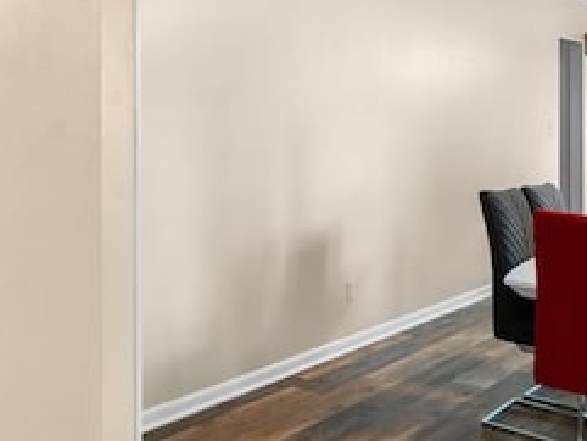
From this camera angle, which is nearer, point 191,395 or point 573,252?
point 573,252

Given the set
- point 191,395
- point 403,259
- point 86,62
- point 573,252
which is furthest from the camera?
point 403,259

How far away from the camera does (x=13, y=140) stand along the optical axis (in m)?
2.10

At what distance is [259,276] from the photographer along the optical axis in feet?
13.4

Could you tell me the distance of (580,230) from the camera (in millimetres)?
3025

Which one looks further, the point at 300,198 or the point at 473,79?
the point at 473,79

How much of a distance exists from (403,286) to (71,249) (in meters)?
3.62

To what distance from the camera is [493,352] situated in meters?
4.98

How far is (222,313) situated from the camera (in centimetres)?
385

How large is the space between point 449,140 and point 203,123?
262 centimetres

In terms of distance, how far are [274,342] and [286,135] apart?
1.08m

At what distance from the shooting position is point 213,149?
3700 millimetres

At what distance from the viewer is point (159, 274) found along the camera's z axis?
11.4 ft

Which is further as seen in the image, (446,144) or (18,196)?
(446,144)

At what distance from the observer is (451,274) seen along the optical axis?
19.6 feet

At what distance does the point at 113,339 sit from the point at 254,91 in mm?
2185

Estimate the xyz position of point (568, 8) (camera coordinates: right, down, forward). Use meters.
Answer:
(2.51, -2.04, 8.00)

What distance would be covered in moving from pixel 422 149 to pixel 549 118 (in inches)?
99.0

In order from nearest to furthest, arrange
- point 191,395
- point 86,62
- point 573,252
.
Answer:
point 86,62, point 573,252, point 191,395

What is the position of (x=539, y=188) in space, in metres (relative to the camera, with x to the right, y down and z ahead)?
(1.27, -0.19, 4.62)

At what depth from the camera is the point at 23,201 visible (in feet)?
6.88

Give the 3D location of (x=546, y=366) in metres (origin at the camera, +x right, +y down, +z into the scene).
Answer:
(0.89, 0.52, 3.26)

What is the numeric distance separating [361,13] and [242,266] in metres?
1.78
